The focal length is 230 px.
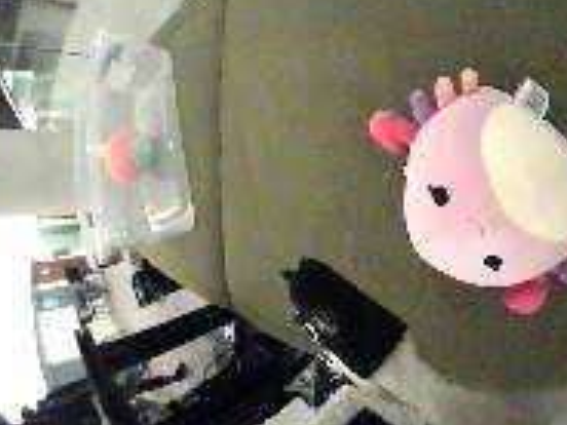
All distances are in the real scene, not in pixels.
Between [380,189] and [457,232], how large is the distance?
0.116 m

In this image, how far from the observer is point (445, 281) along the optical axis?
190 millimetres

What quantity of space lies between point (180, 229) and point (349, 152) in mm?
327

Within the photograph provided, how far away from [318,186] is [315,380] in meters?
0.450

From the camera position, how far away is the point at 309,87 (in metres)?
0.248

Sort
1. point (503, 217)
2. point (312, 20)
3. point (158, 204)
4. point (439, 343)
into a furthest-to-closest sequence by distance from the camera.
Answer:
point (158, 204)
point (312, 20)
point (439, 343)
point (503, 217)

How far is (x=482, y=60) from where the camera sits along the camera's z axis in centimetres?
13.0

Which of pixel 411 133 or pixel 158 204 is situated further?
pixel 158 204

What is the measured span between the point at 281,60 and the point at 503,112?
0.270 m

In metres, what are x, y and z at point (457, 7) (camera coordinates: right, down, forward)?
(0.167, -0.193, 0.127)

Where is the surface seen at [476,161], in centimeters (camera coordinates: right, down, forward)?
(9.5, -2.2, 8.9)

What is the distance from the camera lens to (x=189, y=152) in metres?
0.430

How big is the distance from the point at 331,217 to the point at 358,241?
0.136ft

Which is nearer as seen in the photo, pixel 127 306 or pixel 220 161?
pixel 220 161

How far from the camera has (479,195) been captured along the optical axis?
0.091 meters

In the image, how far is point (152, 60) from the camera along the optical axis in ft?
1.273

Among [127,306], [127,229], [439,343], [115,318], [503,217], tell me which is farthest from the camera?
[115,318]

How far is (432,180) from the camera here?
0.374 ft

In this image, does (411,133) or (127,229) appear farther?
(127,229)

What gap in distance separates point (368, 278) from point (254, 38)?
372 mm

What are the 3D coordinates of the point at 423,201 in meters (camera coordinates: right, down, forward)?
(0.083, -0.004, 0.123)

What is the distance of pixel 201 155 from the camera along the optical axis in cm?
40.4

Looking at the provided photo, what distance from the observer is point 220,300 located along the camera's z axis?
17.64 inches
